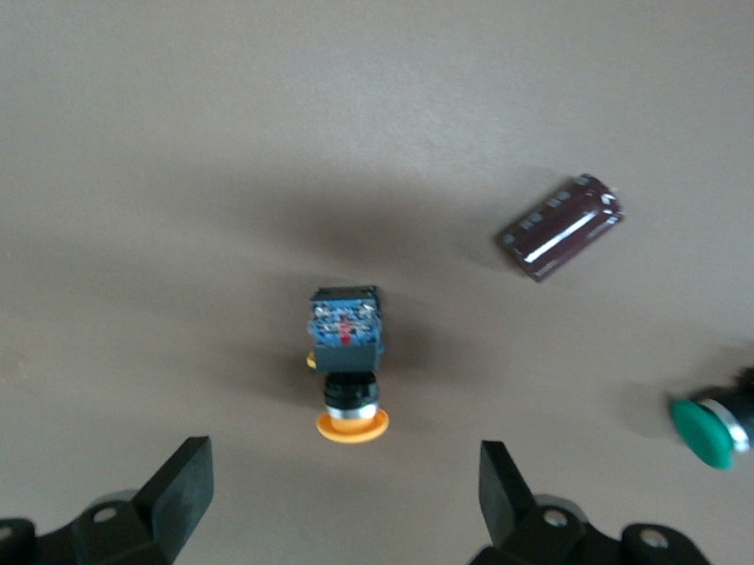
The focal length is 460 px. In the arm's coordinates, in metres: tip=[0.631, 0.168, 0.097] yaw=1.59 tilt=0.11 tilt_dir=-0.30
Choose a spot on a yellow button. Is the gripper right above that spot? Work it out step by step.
Yellow button: pixel (348, 371)
Spot straight below the gripper: (362, 371)
Gap right in the image ≈ -0.007 m
Gap up in the image ≈ 0.000 m
Image right, in the arm's axes = (cos(yaw), sin(yaw)) = (cos(1.59), sin(1.59)) = (-0.019, 1.000)
Image up, in the arm's axes = (-sin(yaw), cos(yaw)) = (-1.000, -0.019)
Move = gap right × image right + gap up × image up = -0.007 × (-0.019, 1.000) + 0.000 × (-1.000, -0.019) = (0.000, -0.007) m
Goal = tip + move = (0.631, 0.168) + (0.000, -0.007) = (0.631, 0.161) m
Distance to move = √(0.000² + (-0.007)²) = 0.007 m
Lined up (within 0.02 m)? 0.007 < 0.02, so yes
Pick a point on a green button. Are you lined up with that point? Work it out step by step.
Green button: pixel (707, 430)
Spot straight below the gripper: (362, 371)
Gap right in the image ≈ 0.181 m
Gap up in the image ≈ -0.035 m
Image right, in the arm's axes = (cos(yaw), sin(yaw)) = (cos(1.59), sin(1.59)) = (-0.019, 1.000)
Image up, in the arm's axes = (-sin(yaw), cos(yaw)) = (-1.000, -0.019)
Move = gap right × image right + gap up × image up = 0.181 × (-0.019, 1.000) + (-0.035) × (-1.000, -0.019) = (0.032, 0.182) m
Goal = tip + move = (0.631, 0.168) + (0.032, 0.182) = (0.663, 0.350) m
Distance to move = √(0.032² + 0.182²) = 0.185 m
Lined up (within 0.02 m)? 0.185 ≥ 0.02, so no
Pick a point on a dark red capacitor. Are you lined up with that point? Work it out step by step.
Dark red capacitor: pixel (562, 227)
Spot straight below the gripper: (362, 371)
Gap right in the image ≈ 0.096 m
Gap up in the image ≈ 0.072 m
Image right, in the arm's axes = (cos(yaw), sin(yaw)) = (cos(1.59), sin(1.59)) = (-0.019, 1.000)
Image up, in the arm's axes = (-sin(yaw), cos(yaw)) = (-1.000, -0.019)
Move = gap right × image right + gap up × image up = 0.096 × (-0.019, 1.000) + 0.072 × (-1.000, -0.019) = (-0.074, 0.095) m
Goal = tip + move = (0.631, 0.168) + (-0.074, 0.095) = (0.557, 0.263) m
Distance to move = √((-0.074)² + 0.095²) = 0.120 m
Lined up (within 0.02 m)? 0.120 ≥ 0.02, so no
